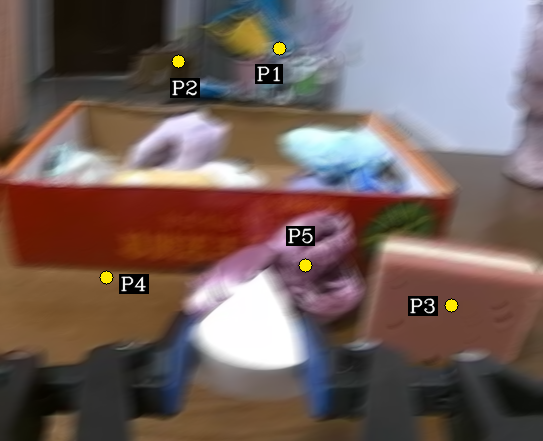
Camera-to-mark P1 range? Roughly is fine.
228 centimeters
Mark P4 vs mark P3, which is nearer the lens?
mark P3
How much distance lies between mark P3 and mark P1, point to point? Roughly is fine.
219 centimeters
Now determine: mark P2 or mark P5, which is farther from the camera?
mark P2
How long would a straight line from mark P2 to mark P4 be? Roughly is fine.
407 centimeters
